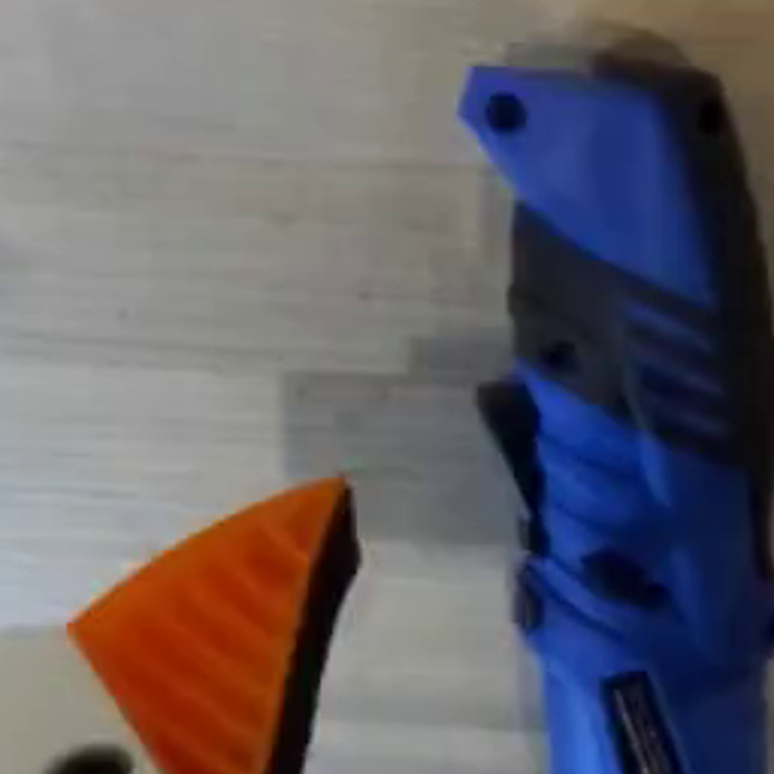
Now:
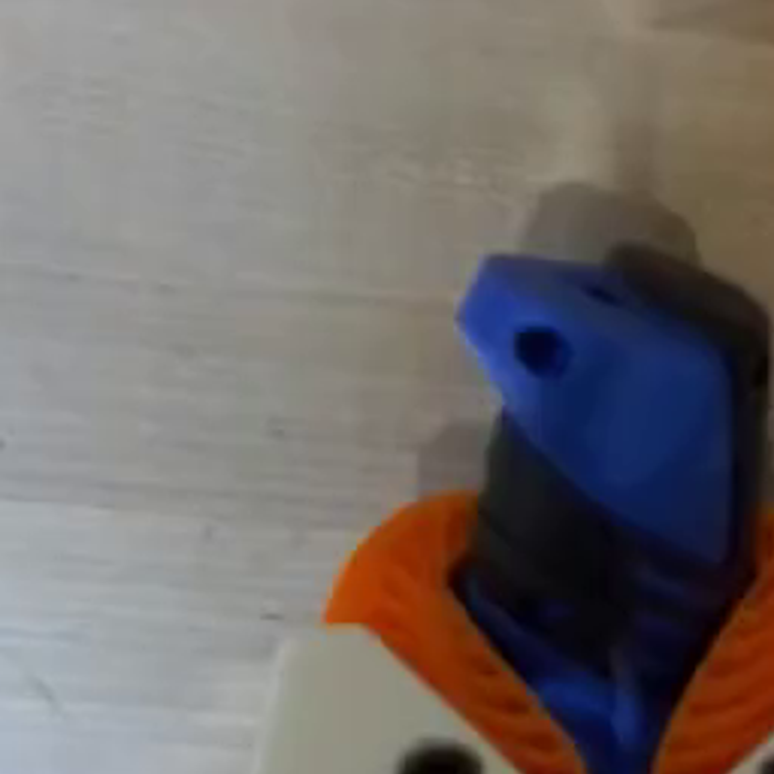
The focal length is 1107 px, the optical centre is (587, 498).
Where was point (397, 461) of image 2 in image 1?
[467, 317]
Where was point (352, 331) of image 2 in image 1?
[426, 195]
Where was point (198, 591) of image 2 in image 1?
[292, 451]
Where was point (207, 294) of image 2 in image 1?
[301, 167]
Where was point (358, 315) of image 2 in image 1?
[431, 181]
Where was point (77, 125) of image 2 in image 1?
[193, 17]
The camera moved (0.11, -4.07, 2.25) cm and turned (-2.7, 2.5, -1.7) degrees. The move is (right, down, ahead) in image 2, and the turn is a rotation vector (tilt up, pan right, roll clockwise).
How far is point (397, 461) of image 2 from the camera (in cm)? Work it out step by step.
Same point in image 1: (467, 317)
Lens distortion: small
With the camera's turn undone = (467, 317) rotated by (2.7, -2.5, 1.7) degrees = (423, 258)
Parallax in y = 258 - 461 = -203 px
Pixels from centre = 258 - 498 = -240 px
Depth = (focal length * move down - pixels from centre * move ahead) / parallax = (1107 * (-4.07) - (-240) * 2.25) / (-203) = (-4505.49 - (-540)) / (-203) = -3965.49 / (-203) = 19.5 cm
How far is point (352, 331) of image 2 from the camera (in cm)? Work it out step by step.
Same point in image 1: (426, 195)
Lens distortion: small
With the camera's turn undone = (426, 195) rotated by (2.7, -2.5, 1.7) degrees = (384, 130)
Parallax in y = 130 - 331 = -201 px
Pixels from centre = 130 - 498 = -368 px
Depth = (focal length * move down - pixels from centre * move ahead) / parallax = (1107 * (-4.07) - (-368) * 2.25) / (-201) = (-4505.49 - (-828)) / (-201) = -3677.49 / (-201) = 18.3 cm
